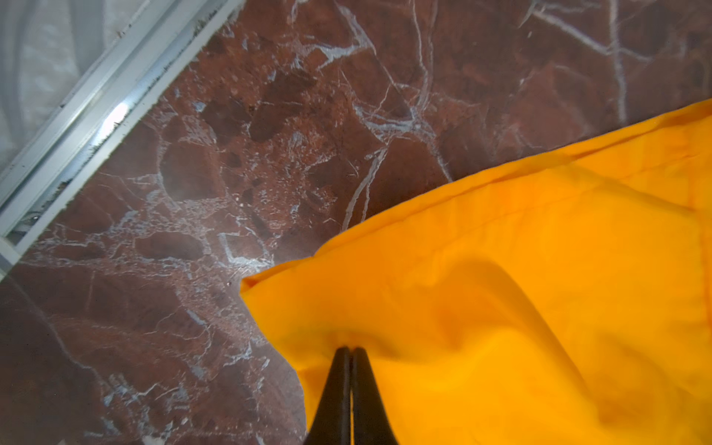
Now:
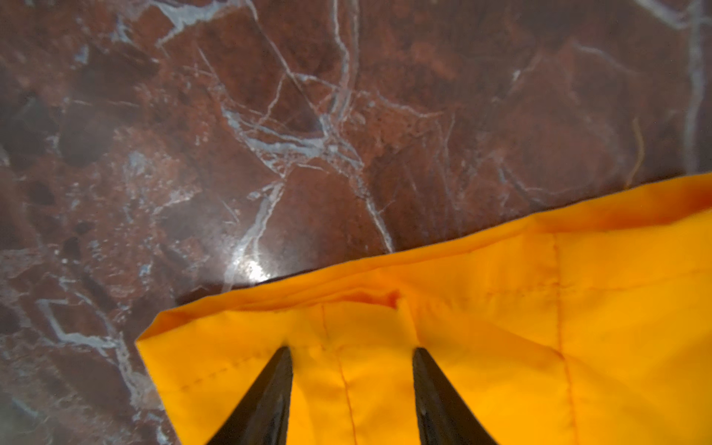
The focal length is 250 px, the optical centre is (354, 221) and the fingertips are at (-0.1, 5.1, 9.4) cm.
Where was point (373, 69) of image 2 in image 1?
[441, 80]
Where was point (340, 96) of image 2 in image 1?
[422, 96]
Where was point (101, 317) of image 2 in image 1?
[260, 244]
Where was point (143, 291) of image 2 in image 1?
[291, 224]
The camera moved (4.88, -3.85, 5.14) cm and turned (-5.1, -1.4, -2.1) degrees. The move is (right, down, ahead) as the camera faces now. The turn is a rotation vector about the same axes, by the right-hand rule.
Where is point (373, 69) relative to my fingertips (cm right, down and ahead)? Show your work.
Same point in image 1: (441, 80)
Lens distortion: small
With the camera's turn undone = (441, 80) rotated by (5.1, 1.4, 2.1) degrees = (459, 51)
Disparity in x = 459 − 373 = 86 px
Pixels from centre = 459 − 354 = 105 px
Depth = (focal length × move right − pixels from centre × move ahead) / disparity = (250 × 4.88 − 105 × 5.14) / 86 = (1220 − 539.7) / 86 = 680.3 / 86 = 7.9 cm
Right of the camera ≈ 0.6 cm
Down from the camera ≈ -4.5 cm
Offset = (right, down, depth) − fingertips = (0.6, -4.5, 7.9) − (-0.1, 5.1, 9.4) = (0.7, -9.6, -1.5) cm
Is that point where the fingertips would close? no
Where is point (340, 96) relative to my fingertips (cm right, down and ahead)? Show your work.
Same point in image 1: (422, 96)
Lens distortion: small
With the camera's turn undone = (422, 96) rotated by (5.1, 1.4, 2.1) degrees = (437, 69)
Disparity in x = 437 − 340 = 97 px
Pixels from centre = 437 − 354 = 83 px
Depth = (focal length × move right − pixels from centre × move ahead) / disparity = (250 × 4.88 − 83 × 5.14) / 97 = (1220 − 426.62) / 97 = 793.38 / 97 = 8.2 cm
Right of the camera ≈ -0.5 cm
Down from the camera ≈ -3.8 cm
Offset = (right, down, depth) − fingertips = (-0.5, -3.8, 8.2) − (-0.1, 5.1, 9.4) = (-0.4, -8.9, -1.2) cm
Is that point where the fingertips would close? no
